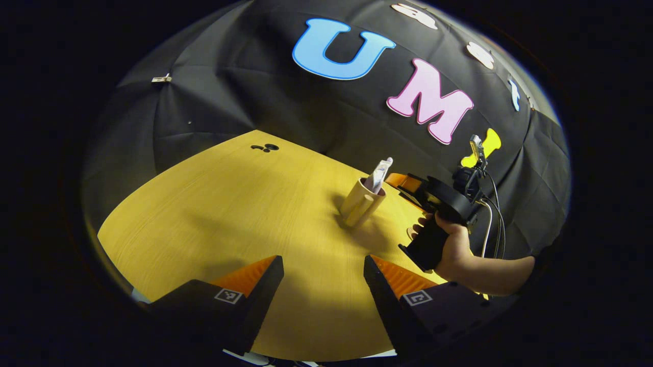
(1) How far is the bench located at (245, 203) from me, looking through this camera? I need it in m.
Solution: 0.284 meters or so.
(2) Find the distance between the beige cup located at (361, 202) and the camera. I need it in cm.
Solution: Its depth is about 30.8 centimeters.
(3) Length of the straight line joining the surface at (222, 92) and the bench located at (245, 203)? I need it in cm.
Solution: Somewhere around 54.0 centimeters.
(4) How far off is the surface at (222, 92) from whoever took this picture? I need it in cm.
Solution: The depth is 43.2 centimeters.
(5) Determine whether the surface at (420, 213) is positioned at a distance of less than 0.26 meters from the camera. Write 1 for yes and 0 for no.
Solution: 0
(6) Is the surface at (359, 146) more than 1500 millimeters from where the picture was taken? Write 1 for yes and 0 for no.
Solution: 0
